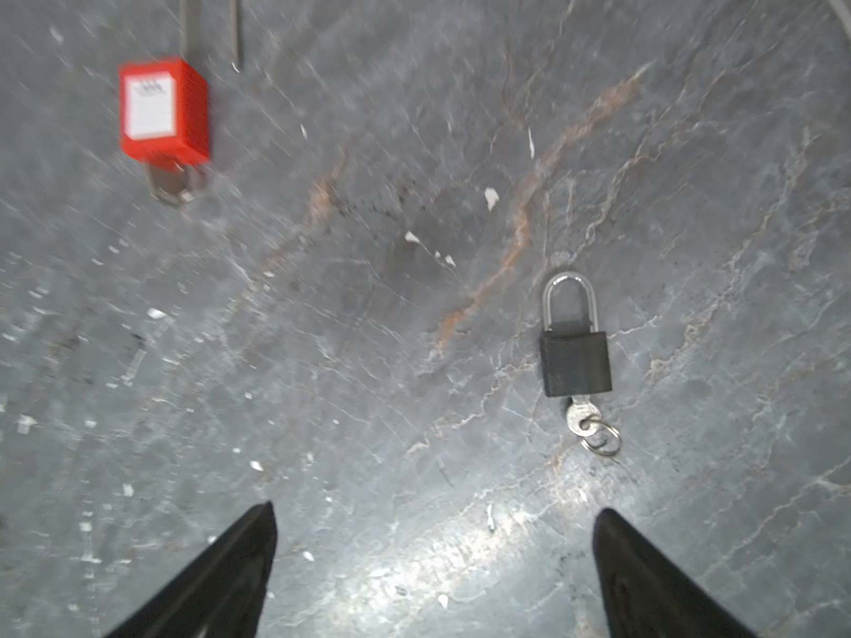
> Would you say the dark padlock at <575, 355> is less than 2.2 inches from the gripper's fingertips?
no
